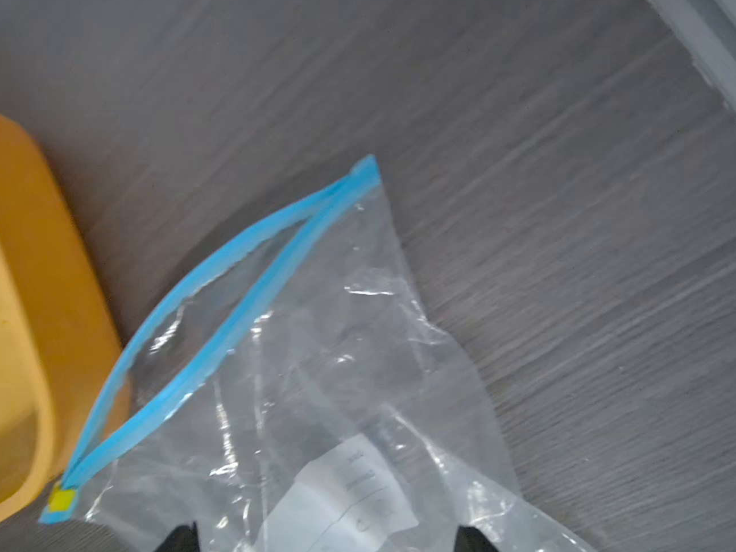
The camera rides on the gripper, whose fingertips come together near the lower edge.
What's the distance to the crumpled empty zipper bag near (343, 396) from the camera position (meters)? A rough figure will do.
Its depth is about 0.21 m.
